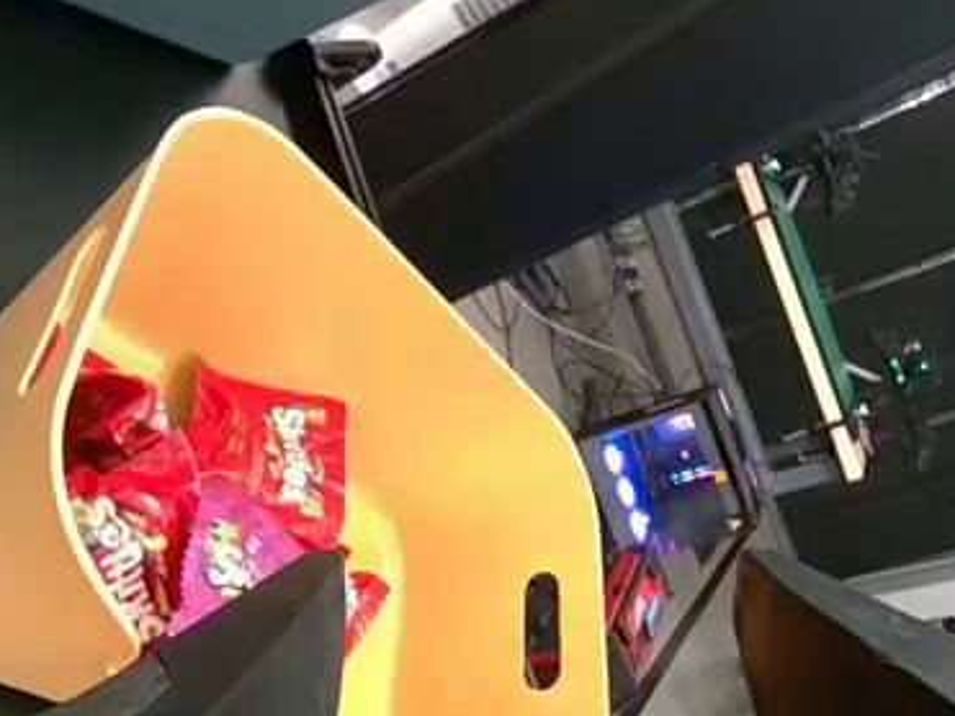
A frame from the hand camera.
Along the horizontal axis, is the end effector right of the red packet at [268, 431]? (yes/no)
yes
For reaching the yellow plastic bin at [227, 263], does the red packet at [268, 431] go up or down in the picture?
up
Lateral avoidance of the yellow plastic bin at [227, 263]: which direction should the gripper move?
right
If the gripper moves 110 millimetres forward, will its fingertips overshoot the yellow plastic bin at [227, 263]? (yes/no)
no
